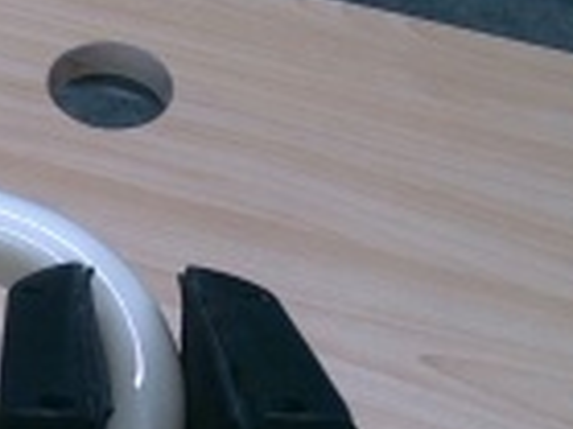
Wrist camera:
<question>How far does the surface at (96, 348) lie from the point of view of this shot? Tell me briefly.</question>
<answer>Around 8.4 cm.</answer>
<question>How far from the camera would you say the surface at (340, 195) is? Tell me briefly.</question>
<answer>The camera is 34.6 cm from the surface at (340, 195).</answer>
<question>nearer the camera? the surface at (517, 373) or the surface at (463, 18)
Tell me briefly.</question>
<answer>Closer: the surface at (517, 373)</answer>
